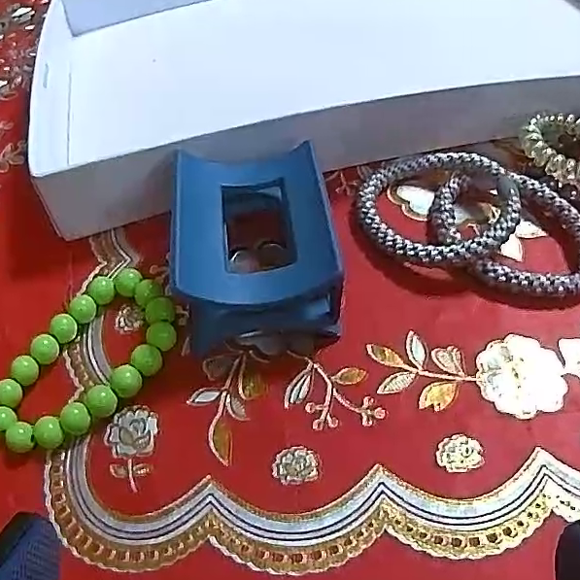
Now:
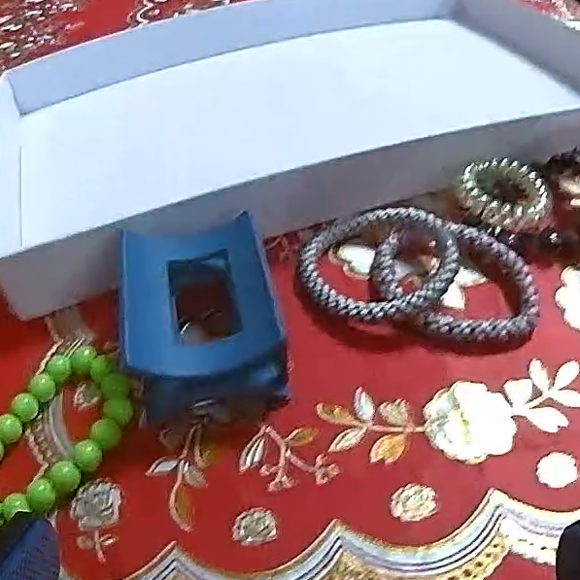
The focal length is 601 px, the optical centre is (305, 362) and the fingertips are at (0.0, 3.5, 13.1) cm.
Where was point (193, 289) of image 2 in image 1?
[246, 217]
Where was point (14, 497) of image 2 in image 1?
[46, 420]
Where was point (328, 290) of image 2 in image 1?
[386, 228]
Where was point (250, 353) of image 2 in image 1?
[302, 286]
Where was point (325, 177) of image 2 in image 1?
[387, 114]
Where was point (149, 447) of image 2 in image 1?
[190, 375]
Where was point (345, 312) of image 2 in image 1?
[402, 252]
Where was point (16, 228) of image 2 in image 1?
[63, 147]
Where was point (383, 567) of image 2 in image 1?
[423, 518]
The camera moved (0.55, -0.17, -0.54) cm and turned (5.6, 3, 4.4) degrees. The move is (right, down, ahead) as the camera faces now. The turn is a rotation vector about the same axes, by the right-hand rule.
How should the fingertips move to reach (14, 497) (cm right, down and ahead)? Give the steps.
In image 1: (46, 420)
Lens distortion: too large to triangulate
Estimated depth: about 16.1 cm
Right of the camera: about -8.7 cm
Down from the camera: about 4.0 cm
Offset = (right, down, depth) - fingertips = (-8.7, 4.0, 16.1) - (0.0, 3.5, 13.1) = (-8.7, 0.5, 3.0) cm
Would the fingertips close on that exact spot? no
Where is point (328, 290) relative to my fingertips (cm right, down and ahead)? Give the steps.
In image 1: (386, 228)
Lens distortion: small
With the camera's turn undone = (386, 228) rotated by (-5.6, -3, -4.4) degrees = (345, 285)
Disparity in x = 345 - 328 = 17 px
Pixels from centre = 345 - 305 = 40 px
Depth = (focal length * move right - pixels from centre * move ahead) / disparity = (601 * 0.55 - 40 * (-0.54)) / 17 = (330.55 - (-21.6)) / 17 = 352.15 / 17 = 20.7 cm
Right of the camera = (x - centre x) * depth / focal length = (328 - 305) * 20.7 / 601 = 0.8 cm
Down from the camera = (y - centre y) * depth / focal length = (290 - 362) * 20.7 / 601 = -2.5 cm
Offset = (right, down, depth) - fingertips = (0.8, -2.5, 20.7) - (0.0, 3.5, 13.1) = (0.8, -6.0, 7.6) cm
Would the fingertips close on that exact spot? no
